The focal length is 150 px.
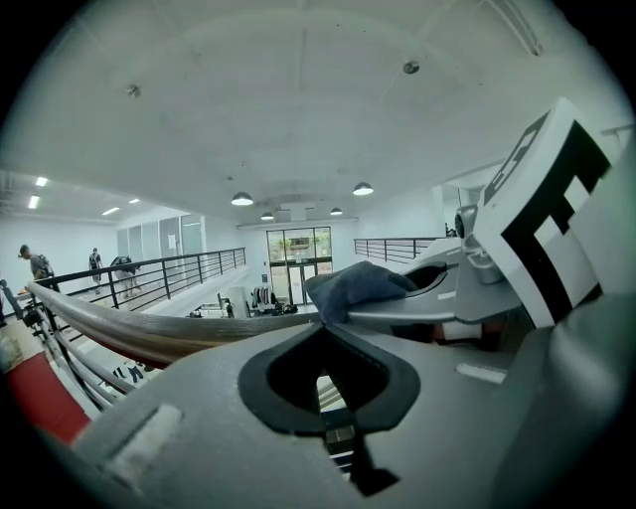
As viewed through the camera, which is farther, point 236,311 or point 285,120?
point 236,311

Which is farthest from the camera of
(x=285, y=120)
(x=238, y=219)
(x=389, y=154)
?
(x=238, y=219)

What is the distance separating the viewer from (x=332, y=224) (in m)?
7.945

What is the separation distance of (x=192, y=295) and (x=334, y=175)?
5286 mm

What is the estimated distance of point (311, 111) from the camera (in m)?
2.280

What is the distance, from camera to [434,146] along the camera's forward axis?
227.9cm

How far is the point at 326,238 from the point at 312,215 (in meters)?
1.458

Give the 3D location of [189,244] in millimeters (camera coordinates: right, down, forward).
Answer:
(-4306, -212, 3975)

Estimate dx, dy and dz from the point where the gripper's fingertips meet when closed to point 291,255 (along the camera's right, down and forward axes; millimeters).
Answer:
(-1599, 233, 7765)

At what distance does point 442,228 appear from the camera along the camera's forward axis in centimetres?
300.9

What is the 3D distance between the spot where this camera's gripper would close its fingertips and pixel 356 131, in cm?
395.8

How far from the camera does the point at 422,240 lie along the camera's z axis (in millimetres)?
3401

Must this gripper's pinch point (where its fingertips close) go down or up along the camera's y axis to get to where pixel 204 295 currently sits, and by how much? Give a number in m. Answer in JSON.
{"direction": "down", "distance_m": 1.109}

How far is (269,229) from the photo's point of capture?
754.7 cm

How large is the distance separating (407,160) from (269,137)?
3347 mm

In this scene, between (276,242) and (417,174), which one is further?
(276,242)

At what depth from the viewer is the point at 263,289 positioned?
23.748 feet

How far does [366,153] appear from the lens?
11.827 ft

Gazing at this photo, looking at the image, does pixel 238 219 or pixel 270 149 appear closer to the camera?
pixel 270 149

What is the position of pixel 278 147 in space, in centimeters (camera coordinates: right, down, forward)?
(-105.0, -252.3, 319.5)

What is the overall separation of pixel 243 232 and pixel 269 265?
2.196 meters

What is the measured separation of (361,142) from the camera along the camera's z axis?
320.8 cm

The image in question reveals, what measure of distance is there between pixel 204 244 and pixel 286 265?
4.332m

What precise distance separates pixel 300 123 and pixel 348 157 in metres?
1.723

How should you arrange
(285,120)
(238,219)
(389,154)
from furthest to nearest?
(238,219)
(389,154)
(285,120)

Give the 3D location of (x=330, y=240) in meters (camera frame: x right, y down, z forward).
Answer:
(0.471, -0.568, 8.074)

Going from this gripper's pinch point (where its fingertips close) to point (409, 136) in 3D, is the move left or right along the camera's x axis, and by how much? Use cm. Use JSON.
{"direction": "right", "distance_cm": 212.4}
